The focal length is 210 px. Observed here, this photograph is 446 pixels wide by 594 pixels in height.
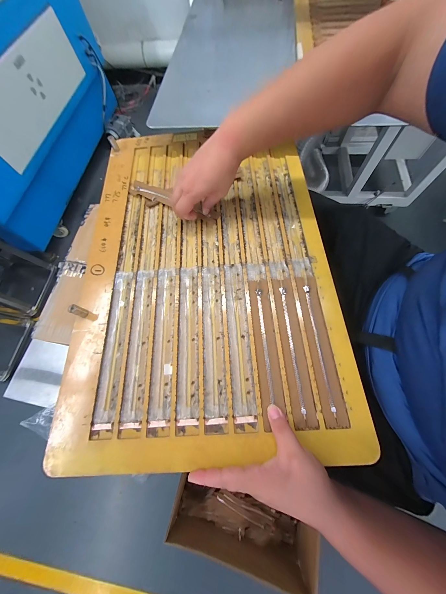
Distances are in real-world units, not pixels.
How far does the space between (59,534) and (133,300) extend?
4.596 feet

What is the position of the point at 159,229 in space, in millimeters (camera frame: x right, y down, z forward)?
(-130, -138, 421)

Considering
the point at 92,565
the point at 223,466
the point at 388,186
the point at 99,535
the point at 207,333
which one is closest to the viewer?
the point at 223,466

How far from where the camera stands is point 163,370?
0.32 m

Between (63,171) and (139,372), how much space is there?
5.347 ft

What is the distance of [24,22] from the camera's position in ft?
3.33

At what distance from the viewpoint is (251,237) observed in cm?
40.1

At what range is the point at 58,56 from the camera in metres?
1.18

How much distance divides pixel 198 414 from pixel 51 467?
207 millimetres

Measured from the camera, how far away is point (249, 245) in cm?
39.6

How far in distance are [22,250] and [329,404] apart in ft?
5.39

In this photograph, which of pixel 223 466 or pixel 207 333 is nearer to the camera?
pixel 223 466

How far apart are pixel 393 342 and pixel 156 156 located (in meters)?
0.62

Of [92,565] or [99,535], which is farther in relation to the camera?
[99,535]

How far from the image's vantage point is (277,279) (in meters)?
0.37

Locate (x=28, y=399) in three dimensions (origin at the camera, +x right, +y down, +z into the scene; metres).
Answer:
(-0.482, 0.255, 0.509)

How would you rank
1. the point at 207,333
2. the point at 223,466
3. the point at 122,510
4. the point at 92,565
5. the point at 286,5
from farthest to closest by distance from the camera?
1. the point at 122,510
2. the point at 92,565
3. the point at 286,5
4. the point at 207,333
5. the point at 223,466

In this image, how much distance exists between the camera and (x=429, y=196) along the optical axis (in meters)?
1.16

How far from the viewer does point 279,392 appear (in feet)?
0.97

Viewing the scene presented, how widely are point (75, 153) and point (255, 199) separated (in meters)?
1.66

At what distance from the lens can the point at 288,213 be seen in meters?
0.42

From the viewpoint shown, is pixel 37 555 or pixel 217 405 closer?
pixel 217 405

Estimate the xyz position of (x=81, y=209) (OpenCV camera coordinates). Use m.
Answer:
(-1.050, -0.653, 1.525)
